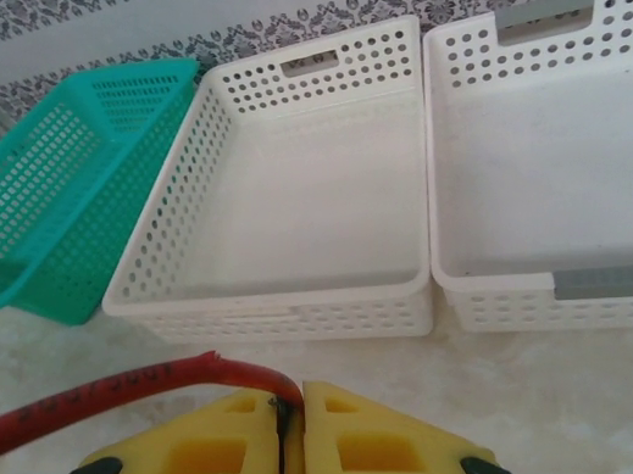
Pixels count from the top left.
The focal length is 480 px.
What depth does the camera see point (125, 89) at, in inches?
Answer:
Approx. 24.7in
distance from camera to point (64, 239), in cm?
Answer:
Approx. 41.8cm
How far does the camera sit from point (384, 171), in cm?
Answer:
Approx. 47.6cm
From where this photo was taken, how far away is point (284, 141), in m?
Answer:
Approx. 0.561m
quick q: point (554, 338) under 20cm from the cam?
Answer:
No
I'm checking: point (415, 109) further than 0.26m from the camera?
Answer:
Yes
